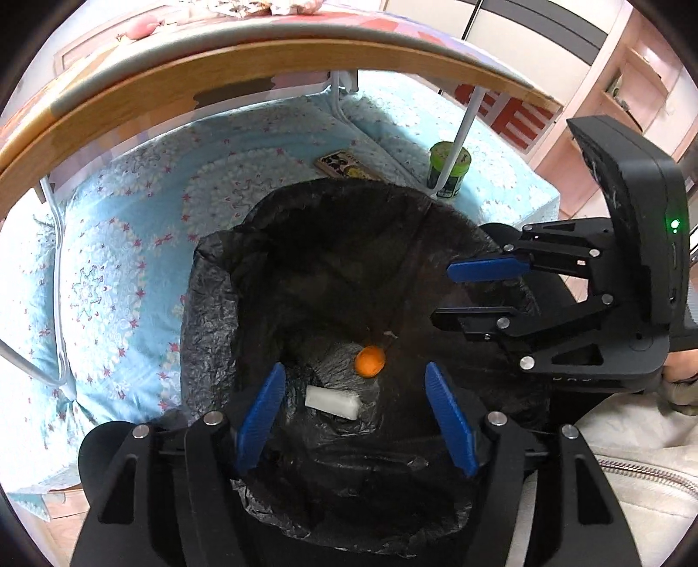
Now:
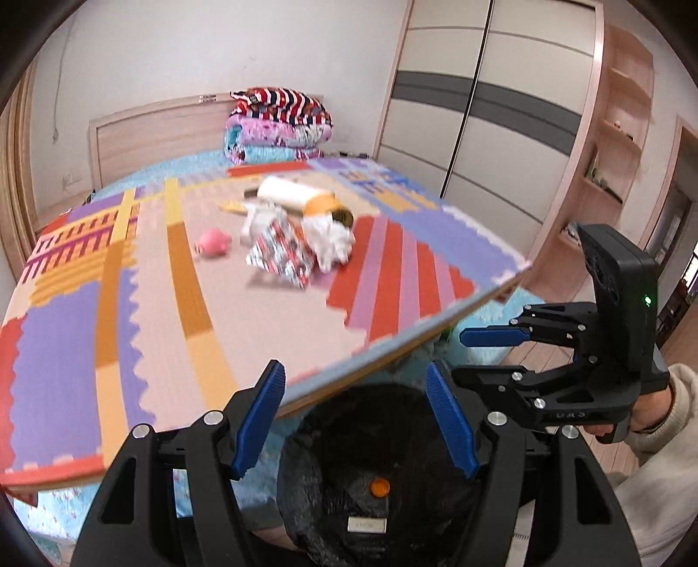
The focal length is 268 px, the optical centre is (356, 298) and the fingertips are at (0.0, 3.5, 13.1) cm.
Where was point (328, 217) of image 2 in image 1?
out of view
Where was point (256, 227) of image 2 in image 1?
[196, 9]
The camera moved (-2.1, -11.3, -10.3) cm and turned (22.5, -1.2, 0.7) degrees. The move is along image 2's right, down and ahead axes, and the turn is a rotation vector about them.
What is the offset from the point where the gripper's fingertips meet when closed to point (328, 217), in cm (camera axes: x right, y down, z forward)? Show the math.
In image 1: out of view, so can't triangulate
Depth by eye ≈ 26.4 cm
Right of the camera ≈ -2.8 cm
Down from the camera ≈ -8.2 cm
From the fingertips = (right, down, depth) − fingertips = (-2.8, -8.2, 26.4) − (0.0, 3.5, 13.1) = (-2.8, -11.7, 13.3) cm
Between the fingers? no
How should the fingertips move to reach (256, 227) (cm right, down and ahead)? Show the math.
In image 1: (196, 9)
Lens distortion: too large to triangulate
Depth by eye ≈ 27.1 cm
Right of the camera ≈ -10.9 cm
Down from the camera ≈ -7.7 cm
From the fingertips = (right, down, depth) − fingertips = (-10.9, -7.7, 27.1) − (0.0, 3.5, 13.1) = (-10.9, -11.2, 14.0) cm
Between the fingers? no
